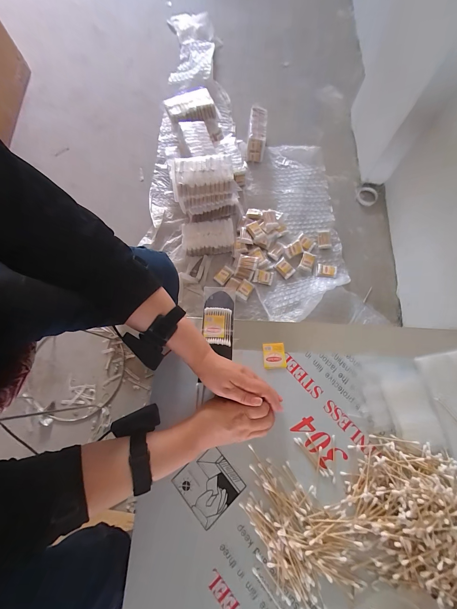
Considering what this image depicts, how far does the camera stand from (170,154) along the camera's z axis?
3.548ft

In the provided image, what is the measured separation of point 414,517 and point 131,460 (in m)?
0.406

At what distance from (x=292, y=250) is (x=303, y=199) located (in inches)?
10.12

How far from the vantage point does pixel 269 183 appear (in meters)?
1.085

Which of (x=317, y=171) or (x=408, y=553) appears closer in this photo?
(x=408, y=553)

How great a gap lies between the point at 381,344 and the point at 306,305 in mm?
446

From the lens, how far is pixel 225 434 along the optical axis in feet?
1.249

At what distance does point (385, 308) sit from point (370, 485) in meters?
0.741

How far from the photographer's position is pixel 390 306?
0.959 meters

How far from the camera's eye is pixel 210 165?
874 millimetres

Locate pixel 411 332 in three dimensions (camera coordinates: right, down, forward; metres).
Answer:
(0.348, 0.053, 0.477)

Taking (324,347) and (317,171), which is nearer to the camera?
(324,347)

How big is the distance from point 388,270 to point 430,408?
67.2 cm

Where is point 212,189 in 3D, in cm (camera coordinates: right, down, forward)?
(-5.7, -41.1, 89.0)

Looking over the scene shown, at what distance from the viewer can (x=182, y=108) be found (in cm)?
107.3

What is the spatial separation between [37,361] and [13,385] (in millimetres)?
524

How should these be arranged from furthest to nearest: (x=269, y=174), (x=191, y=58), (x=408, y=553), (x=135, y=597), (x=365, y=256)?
(x=191, y=58), (x=269, y=174), (x=365, y=256), (x=135, y=597), (x=408, y=553)

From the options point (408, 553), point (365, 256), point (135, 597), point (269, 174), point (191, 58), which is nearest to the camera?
point (408, 553)

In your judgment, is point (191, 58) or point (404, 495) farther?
point (191, 58)

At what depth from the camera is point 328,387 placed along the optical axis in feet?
1.500

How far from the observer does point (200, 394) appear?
45.2 cm

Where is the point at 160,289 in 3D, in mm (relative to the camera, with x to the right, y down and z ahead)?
(-107, -23, 393)

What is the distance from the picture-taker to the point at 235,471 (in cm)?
41.8
